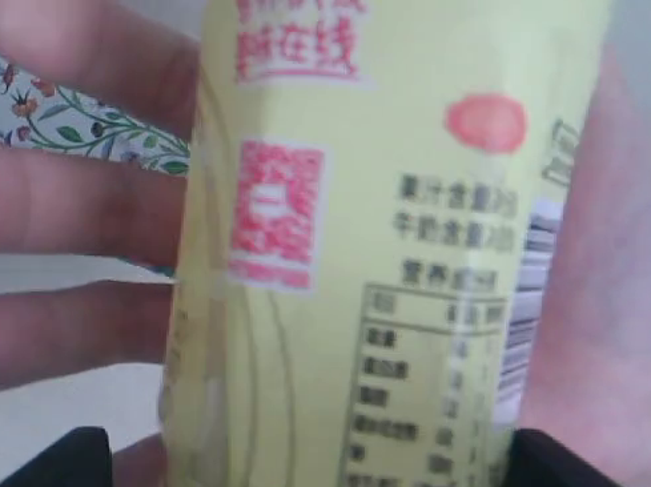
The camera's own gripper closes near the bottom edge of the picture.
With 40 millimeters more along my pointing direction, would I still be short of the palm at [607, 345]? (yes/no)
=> no
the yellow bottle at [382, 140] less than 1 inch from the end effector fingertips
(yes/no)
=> no
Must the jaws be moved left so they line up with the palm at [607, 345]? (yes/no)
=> no
